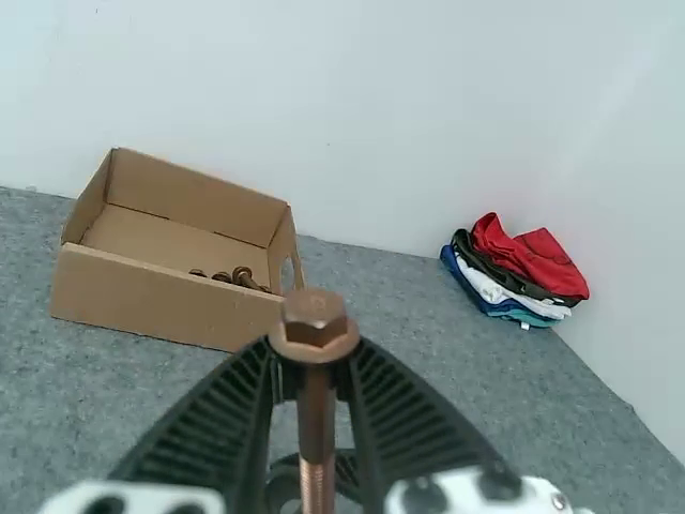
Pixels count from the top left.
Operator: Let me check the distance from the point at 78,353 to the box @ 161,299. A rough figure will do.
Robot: 7cm
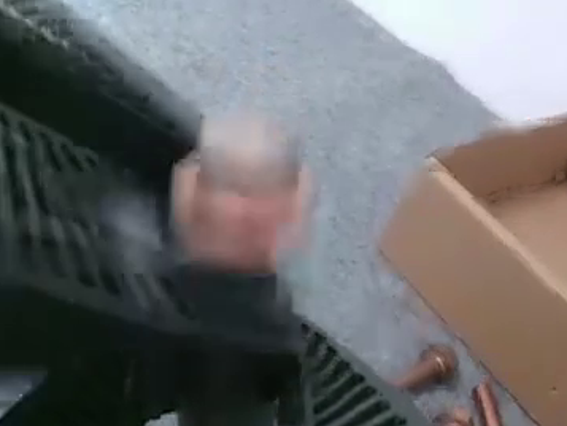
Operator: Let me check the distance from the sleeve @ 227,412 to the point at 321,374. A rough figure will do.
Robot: 2cm
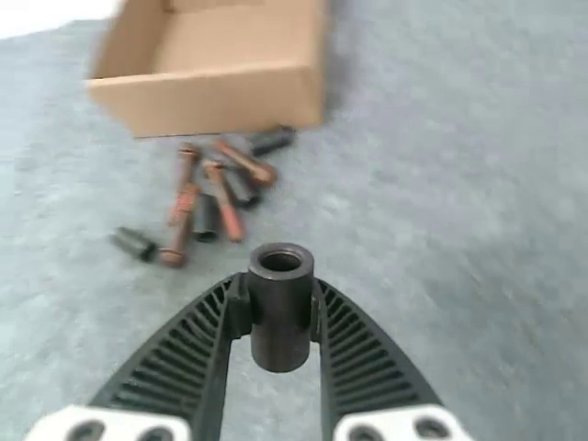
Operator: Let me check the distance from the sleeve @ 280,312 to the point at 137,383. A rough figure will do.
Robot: 5cm
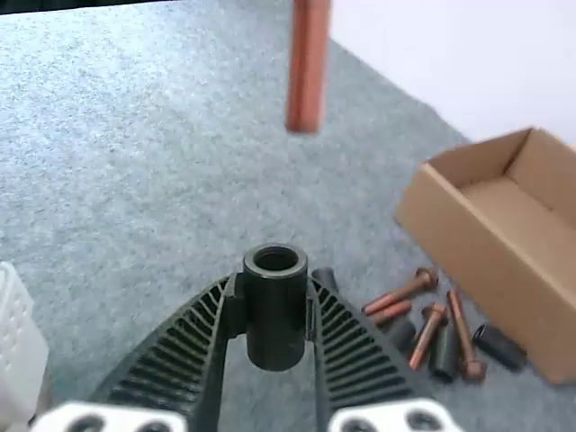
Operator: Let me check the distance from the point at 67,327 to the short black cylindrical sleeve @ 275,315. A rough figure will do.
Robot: 21cm
